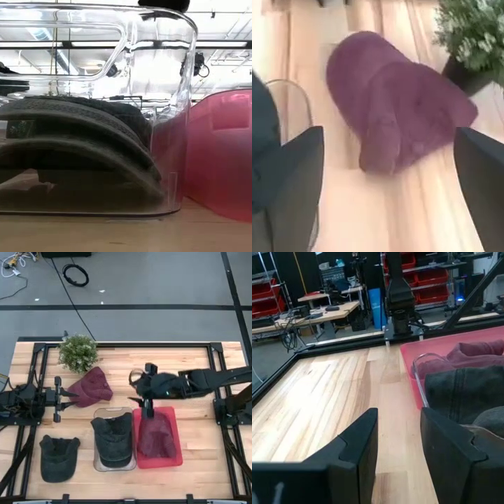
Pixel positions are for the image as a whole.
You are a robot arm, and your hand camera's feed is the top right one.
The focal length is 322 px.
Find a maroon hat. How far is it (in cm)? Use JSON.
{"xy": [393, 103], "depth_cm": 41.4}
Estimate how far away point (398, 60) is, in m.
0.445
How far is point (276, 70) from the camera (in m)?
0.457
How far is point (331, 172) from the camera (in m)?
0.397
